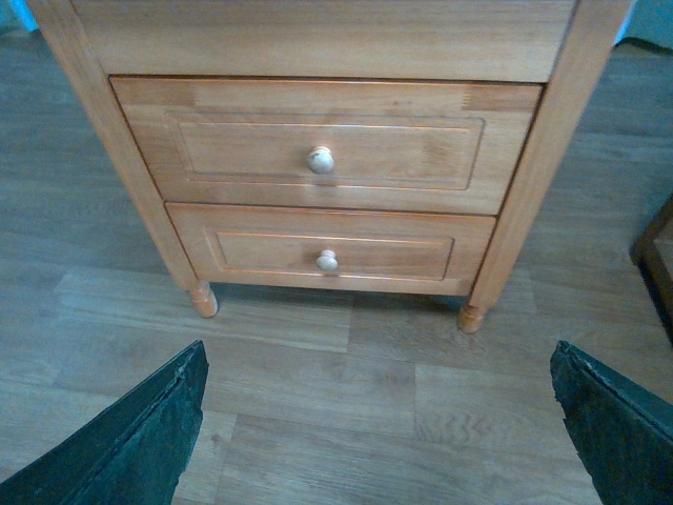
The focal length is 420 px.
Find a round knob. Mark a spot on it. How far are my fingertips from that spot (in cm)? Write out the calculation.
Where the fingertips would meet: pixel (370, 351), depth ≈ 10.0 cm
Round knob: pixel (321, 162), depth ≈ 38.9 cm
Ahead = object depth - fingertip depth = 38.9 - 10.0 = 28.9 cm
Right of the fingertips ≈ -2.3 cm
Down from the fingertips ≈ -11.1 cm
Distance = √(ahead² + right² + down²) = √(28.9² + (-2.3)² + (-11.1)²) = 31.0 cm
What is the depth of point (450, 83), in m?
0.339
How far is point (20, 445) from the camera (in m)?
0.556
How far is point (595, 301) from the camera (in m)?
0.669
